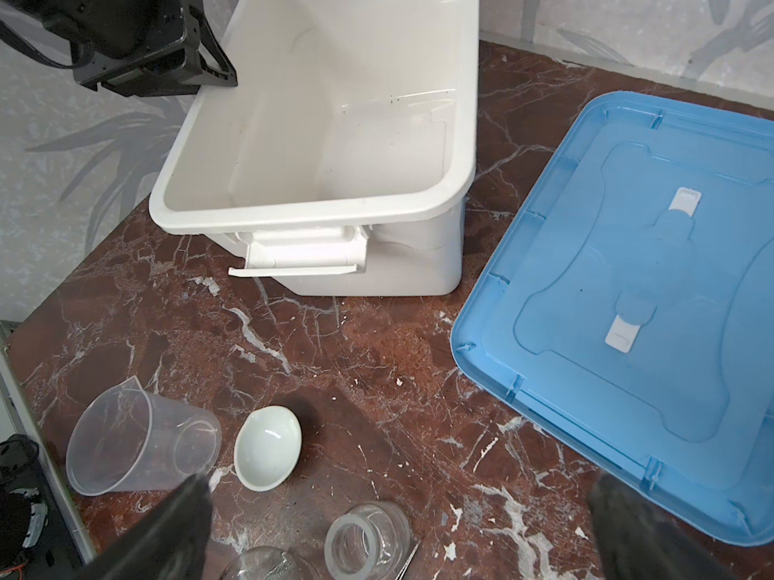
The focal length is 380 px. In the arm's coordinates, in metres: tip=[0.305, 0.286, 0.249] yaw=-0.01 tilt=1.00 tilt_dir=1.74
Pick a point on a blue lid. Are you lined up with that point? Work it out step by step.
Blue lid: pixel (688, 297)
Going straight down, the gripper lands at: (475, 498)
Offset right in the image ~ 0.190 m
Offset up in the image ~ 0.135 m
Image right, in the arm's axes = (cos(yaw), sin(yaw)) = (cos(-0.01), sin(-0.01)) = (1.000, -0.010)
Image up, in the arm's axes = (-sin(yaw), cos(yaw)) = (0.010, 1.000)
Move = offset right * image right + offset up * image up = 0.190 * (1.000, -0.010) + 0.135 * (0.010, 1.000) = (0.191, 0.133) m
Goal = tip + move = (0.305, 0.286) + (0.191, 0.133) = (0.496, 0.419) m
Distance to move = sqrt(0.191**2 + 0.133**2) = 0.233 m
Lined up (within 0.02 m)? 0.233 >= 0.02, so no
